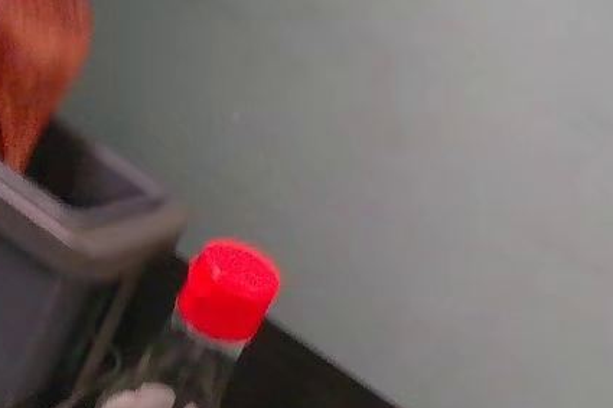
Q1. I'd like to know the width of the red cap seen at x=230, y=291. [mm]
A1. 28 mm.

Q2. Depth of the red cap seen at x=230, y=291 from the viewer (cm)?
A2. 18.2 cm.

